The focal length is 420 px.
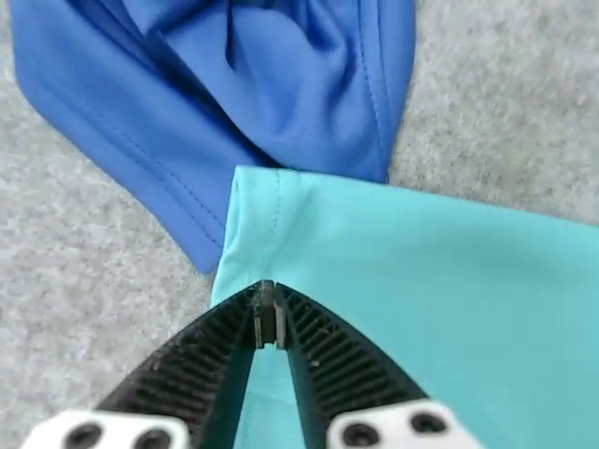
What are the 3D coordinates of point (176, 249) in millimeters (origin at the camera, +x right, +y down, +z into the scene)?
(-41, 11, 156)

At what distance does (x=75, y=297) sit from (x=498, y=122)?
0.554 feet

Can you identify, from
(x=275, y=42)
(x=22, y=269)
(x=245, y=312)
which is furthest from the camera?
(x=22, y=269)

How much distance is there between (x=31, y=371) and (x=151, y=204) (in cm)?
7.6

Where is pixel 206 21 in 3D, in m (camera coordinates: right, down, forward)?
(-0.025, -0.060, 0.129)

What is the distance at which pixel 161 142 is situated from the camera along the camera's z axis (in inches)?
5.61

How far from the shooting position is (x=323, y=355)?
0.307ft

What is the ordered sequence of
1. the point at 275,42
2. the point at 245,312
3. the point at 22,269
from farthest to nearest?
the point at 22,269
the point at 275,42
the point at 245,312

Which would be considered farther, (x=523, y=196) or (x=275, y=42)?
(x=523, y=196)

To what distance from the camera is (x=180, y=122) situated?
0.455 feet

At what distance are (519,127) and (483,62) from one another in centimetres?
2.8

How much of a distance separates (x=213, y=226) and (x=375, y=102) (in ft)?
0.222

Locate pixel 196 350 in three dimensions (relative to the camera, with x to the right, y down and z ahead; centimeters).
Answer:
(-2.1, 2.9, 9.6)

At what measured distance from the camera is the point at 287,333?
0.354 ft

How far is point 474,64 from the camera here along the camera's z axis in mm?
159

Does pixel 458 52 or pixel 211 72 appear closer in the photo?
pixel 211 72

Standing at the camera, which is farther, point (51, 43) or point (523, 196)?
point (523, 196)

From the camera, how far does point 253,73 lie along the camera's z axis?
13.4 centimetres

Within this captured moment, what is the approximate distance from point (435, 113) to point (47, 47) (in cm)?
13.6

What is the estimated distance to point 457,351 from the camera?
0.458 ft

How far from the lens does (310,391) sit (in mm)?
86

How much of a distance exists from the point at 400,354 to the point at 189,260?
0.262 feet

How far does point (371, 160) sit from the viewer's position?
0.455ft
